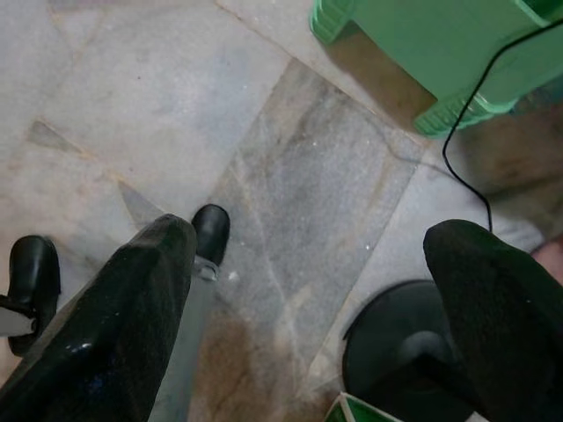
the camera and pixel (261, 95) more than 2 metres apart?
No.
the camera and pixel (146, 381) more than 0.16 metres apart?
No.
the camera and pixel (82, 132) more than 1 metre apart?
No.
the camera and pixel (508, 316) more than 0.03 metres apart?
Yes.
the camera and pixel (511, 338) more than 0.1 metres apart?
No.
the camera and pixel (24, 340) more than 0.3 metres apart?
Yes.
